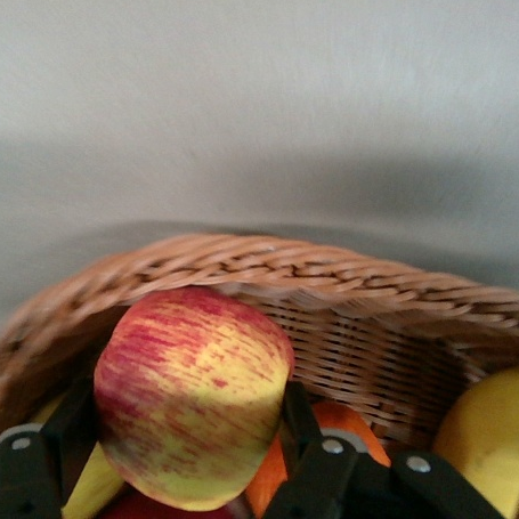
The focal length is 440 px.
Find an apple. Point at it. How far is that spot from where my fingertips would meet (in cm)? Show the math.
Where the fingertips would meet: pixel (189, 417), depth ≈ 16.4 cm
Apple: pixel (194, 370), depth ≈ 13.6 cm
Ahead = object depth - fingertip depth = 13.6 - 16.4 = -2.8 cm
Right of the fingertips ≈ 0.3 cm
Down from the fingertips ≈ -2.5 cm
Total distance = sqrt(ahead^2 + right^2 + down^2) = sqrt((-2.8)^2 + 0.3^2 + (-2.5)^2) = 3.8 cm
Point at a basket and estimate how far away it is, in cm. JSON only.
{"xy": [391, 337], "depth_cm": 23.5}
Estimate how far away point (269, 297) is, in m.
0.214
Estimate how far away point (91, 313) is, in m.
0.159
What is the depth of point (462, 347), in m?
0.234
